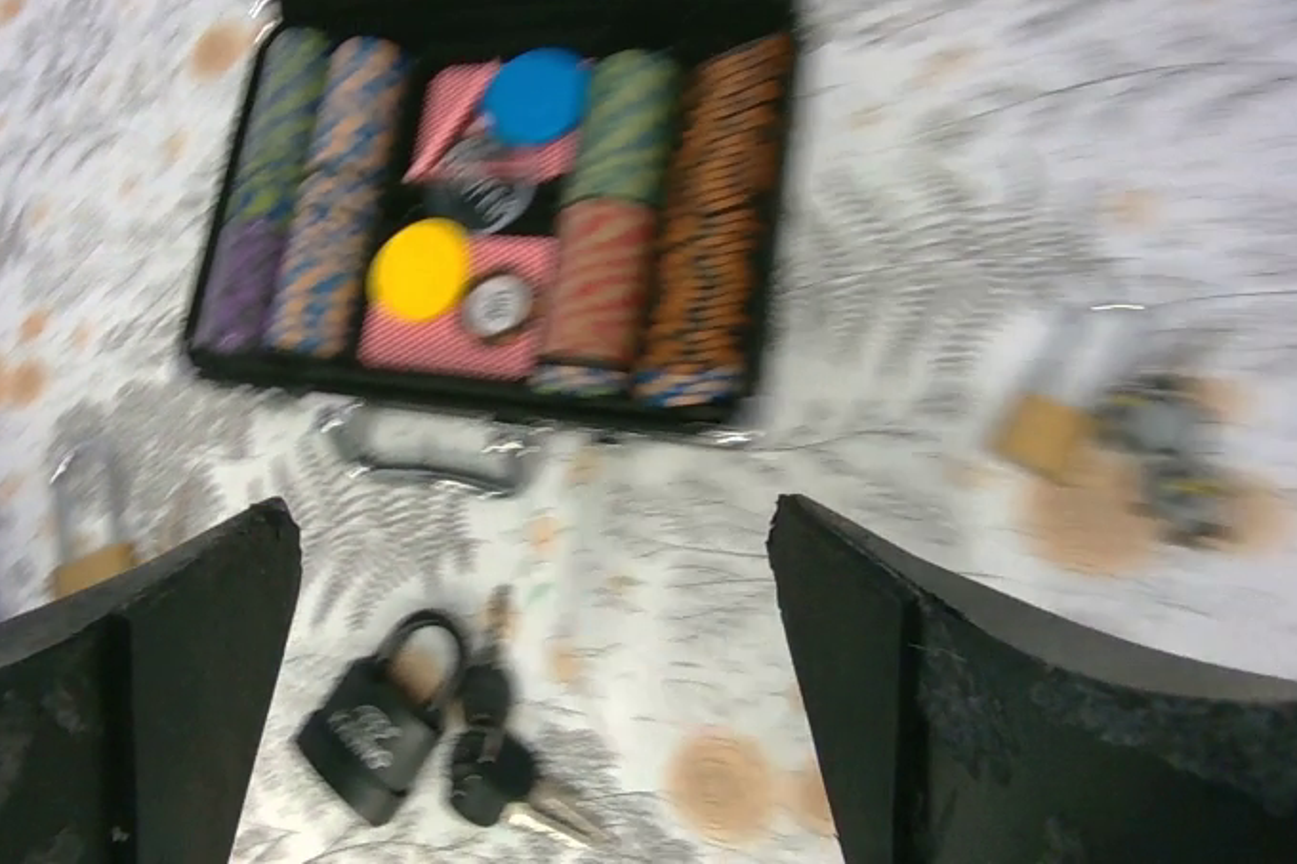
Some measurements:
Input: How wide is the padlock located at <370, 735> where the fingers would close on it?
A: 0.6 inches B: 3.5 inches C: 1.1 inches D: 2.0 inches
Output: D
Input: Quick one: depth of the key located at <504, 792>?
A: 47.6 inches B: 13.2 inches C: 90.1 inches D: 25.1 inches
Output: B
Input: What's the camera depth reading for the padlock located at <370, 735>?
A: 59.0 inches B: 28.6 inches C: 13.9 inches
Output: C
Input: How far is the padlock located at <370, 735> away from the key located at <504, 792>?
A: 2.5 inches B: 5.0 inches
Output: A
